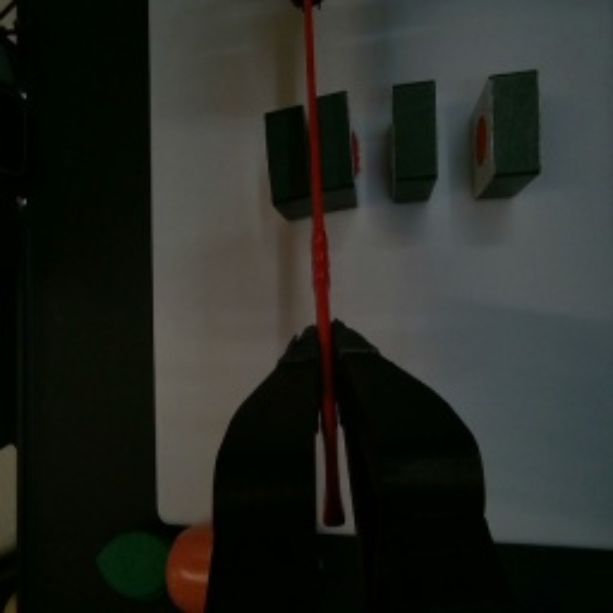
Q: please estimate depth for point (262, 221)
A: Approximately 0.212 metres.
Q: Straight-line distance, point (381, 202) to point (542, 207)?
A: Approximately 0.080 metres.
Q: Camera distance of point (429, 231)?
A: Approximately 0.197 metres.
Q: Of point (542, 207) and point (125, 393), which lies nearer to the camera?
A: Point (542, 207).
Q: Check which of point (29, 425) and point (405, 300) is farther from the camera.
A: Point (29, 425).
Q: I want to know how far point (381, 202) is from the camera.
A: Approximately 0.202 metres.
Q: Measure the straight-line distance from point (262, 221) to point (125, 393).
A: Approximately 0.114 metres.
